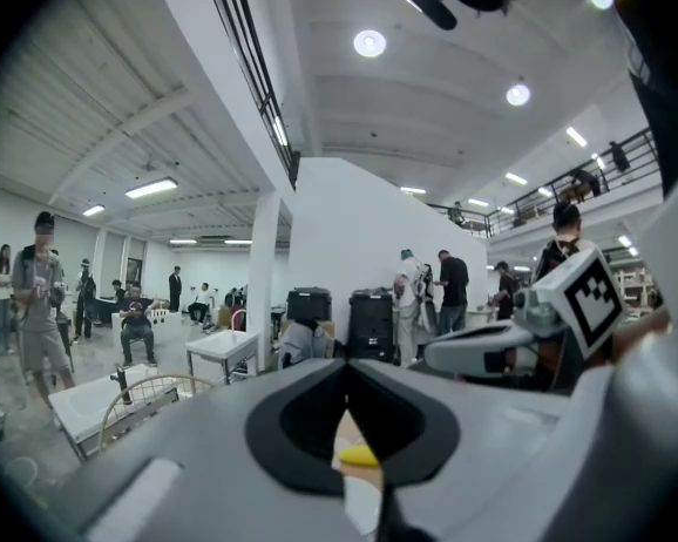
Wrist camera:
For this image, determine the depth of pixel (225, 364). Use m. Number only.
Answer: 1.28
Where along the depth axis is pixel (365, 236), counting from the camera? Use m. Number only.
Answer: 3.13
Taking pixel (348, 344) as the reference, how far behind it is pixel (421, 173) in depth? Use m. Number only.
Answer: 4.26
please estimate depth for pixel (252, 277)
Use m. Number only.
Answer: 2.06
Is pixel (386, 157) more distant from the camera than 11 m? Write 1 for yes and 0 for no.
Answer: 0
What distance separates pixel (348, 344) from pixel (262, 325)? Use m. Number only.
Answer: 1.15
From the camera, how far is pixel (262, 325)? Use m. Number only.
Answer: 1.99
